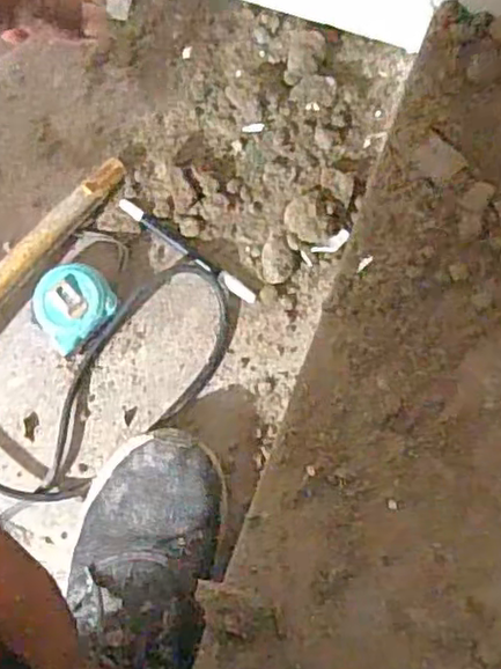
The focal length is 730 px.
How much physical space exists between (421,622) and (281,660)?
9.8cm

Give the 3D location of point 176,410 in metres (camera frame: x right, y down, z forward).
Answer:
(-0.063, 0.064, 0.616)

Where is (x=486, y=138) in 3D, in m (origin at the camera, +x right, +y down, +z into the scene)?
(0.170, -0.142, 0.534)

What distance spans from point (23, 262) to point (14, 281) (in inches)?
0.74

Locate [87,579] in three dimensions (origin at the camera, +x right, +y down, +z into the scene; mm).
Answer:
(-127, 189, 566)

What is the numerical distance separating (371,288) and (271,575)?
0.700 feet

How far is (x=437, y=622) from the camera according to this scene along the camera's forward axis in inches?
20.35

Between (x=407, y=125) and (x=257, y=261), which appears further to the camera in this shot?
(x=257, y=261)

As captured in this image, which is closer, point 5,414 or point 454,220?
point 454,220

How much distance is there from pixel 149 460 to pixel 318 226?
0.234 metres

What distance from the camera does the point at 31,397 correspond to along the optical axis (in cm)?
62.2

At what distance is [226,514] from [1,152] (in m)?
0.379

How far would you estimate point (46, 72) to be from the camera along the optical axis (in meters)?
0.639

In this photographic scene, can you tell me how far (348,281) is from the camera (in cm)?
53.3

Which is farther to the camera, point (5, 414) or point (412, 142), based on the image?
point (5, 414)

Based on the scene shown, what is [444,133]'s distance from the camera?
532 millimetres

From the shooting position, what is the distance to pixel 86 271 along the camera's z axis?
60.1 cm

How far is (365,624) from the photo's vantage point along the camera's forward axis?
1.693 ft

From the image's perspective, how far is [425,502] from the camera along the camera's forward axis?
51.8 centimetres

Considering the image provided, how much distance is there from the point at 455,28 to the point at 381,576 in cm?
39.8

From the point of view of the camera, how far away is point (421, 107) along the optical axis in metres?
0.535
